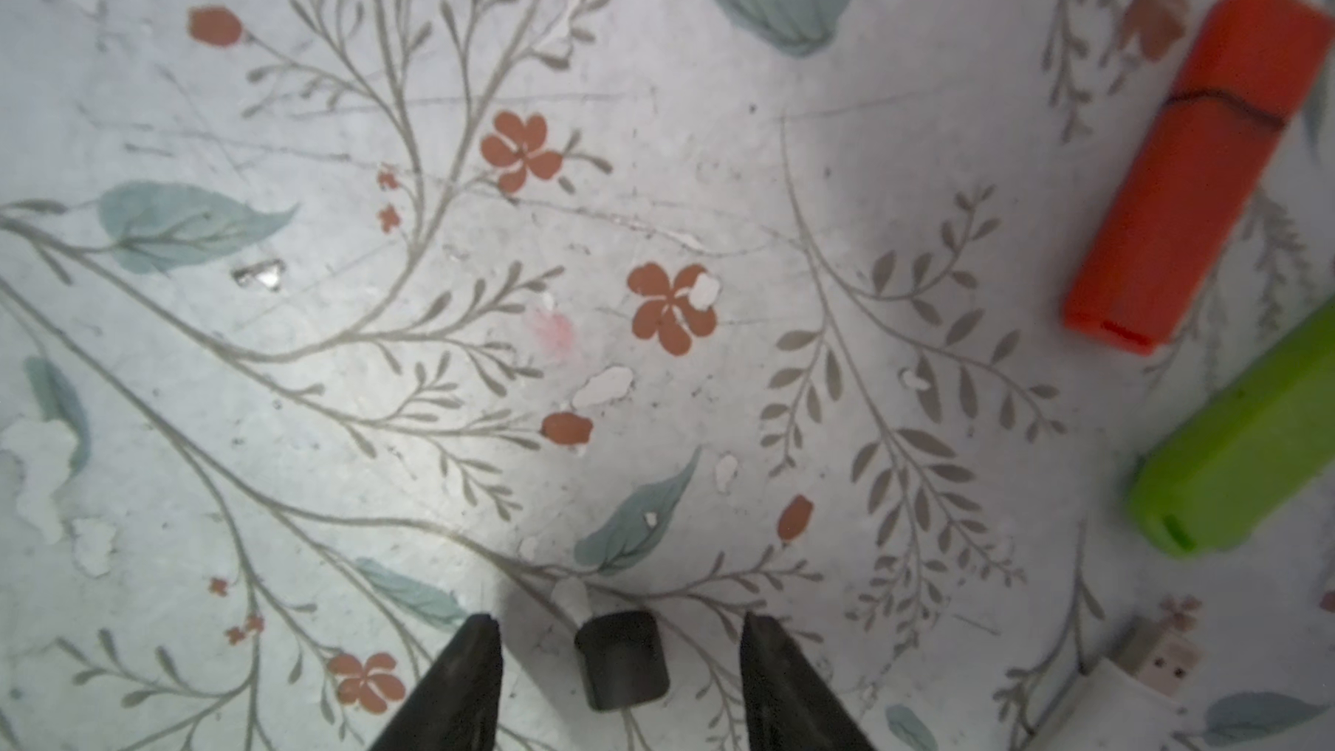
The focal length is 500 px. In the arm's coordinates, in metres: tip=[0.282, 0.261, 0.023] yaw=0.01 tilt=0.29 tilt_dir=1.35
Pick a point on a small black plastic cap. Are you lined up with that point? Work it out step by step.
Small black plastic cap: pixel (621, 659)
Spot straight below the gripper: (622, 636)
Error right in the image ~ 0.000 m
Error up in the image ~ -0.004 m
Image right, in the arm's axes = (cos(yaw), sin(yaw)) = (cos(0.01), sin(0.01)) = (1.000, 0.010)
Image up, in the arm's axes = (-sin(yaw), cos(yaw)) = (-0.010, 1.000)
Move = error right * image right + error up * image up = 0.000 * (1.000, 0.010) + (-0.004) * (-0.010, 1.000) = (0.000, -0.004) m
New position = tip + move = (0.282, 0.261) + (0.000, -0.004) = (0.282, 0.257) m
Distance to move = sqrt(0.000**2 + (-0.004)**2) = 0.004 m
Lined up (within 0.02 m)? 0.004 < 0.02, so yes
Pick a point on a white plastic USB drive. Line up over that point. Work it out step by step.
White plastic USB drive: pixel (1113, 729)
Spot straight below the gripper: (622, 636)
Error right in the image ~ 0.107 m
Error up in the image ~ -0.023 m
Image right, in the arm's axes = (cos(yaw), sin(yaw)) = (cos(0.01), sin(0.01)) = (1.000, 0.010)
Image up, in the arm's axes = (-sin(yaw), cos(yaw)) = (-0.010, 1.000)
Move = error right * image right + error up * image up = 0.107 * (1.000, 0.010) + (-0.023) * (-0.010, 1.000) = (0.107, -0.022) m
New position = tip + move = (0.282, 0.261) + (0.107, -0.022) = (0.389, 0.239) m
Distance to move = sqrt(0.107**2 + (-0.022)**2) = 0.109 m
Lined up before the move (within 0.02 m)? 0.109 >= 0.02, so no
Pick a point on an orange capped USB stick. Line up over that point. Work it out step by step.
Orange capped USB stick: pixel (1192, 168)
Spot straight below the gripper: (622, 636)
Error right in the image ~ 0.096 m
Error up in the image ~ 0.083 m
Image right, in the arm's axes = (cos(yaw), sin(yaw)) = (cos(0.01), sin(0.01)) = (1.000, 0.010)
Image up, in the arm's axes = (-sin(yaw), cos(yaw)) = (-0.010, 1.000)
Move = error right * image right + error up * image up = 0.096 * (1.000, 0.010) + 0.083 * (-0.010, 1.000) = (0.095, 0.084) m
New position = tip + move = (0.282, 0.261) + (0.095, 0.084) = (0.377, 0.345) m
Distance to move = sqrt(0.095**2 + 0.084**2) = 0.127 m
Lined up before the move (within 0.02 m)? 0.127 >= 0.02, so no
